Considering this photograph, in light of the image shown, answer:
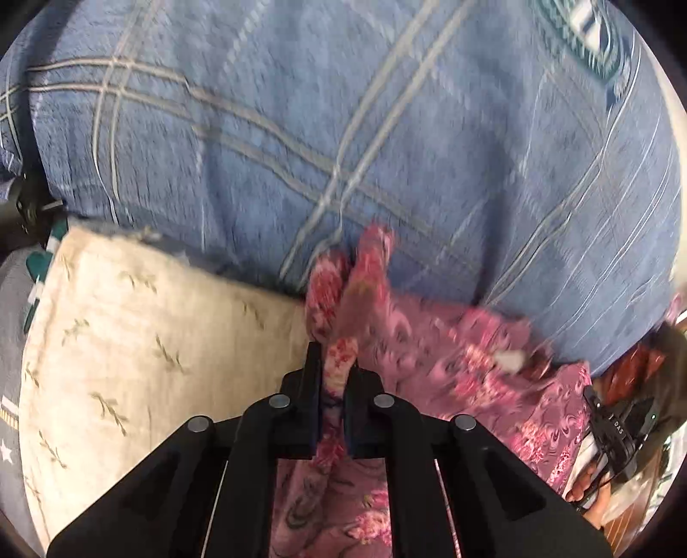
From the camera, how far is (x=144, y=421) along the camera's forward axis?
0.284 feet

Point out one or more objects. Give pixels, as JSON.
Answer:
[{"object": "pink floral garment", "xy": [434, 356]}, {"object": "blue checked bedsheet", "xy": [301, 129]}]

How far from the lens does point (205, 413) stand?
10.3 centimetres

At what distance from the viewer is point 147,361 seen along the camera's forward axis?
9.9cm

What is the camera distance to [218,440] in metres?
0.060

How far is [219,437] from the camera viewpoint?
61 millimetres

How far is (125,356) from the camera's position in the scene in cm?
9.4

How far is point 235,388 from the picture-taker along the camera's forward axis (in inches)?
4.54

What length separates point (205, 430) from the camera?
60mm
